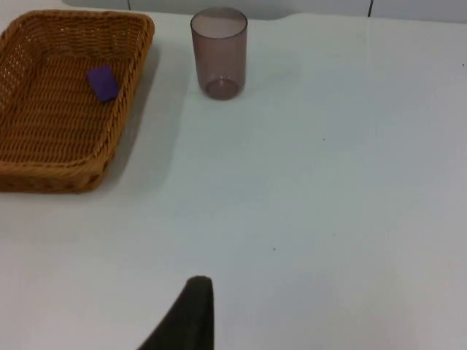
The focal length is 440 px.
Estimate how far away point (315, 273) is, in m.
0.42
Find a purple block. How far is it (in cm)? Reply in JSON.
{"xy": [101, 79], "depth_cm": 57.1}
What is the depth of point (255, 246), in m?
0.45
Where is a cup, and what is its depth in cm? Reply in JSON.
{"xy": [217, 27], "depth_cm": 57.3}
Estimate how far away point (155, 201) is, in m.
0.49
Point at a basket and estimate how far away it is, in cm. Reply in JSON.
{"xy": [60, 135], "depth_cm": 54.7}
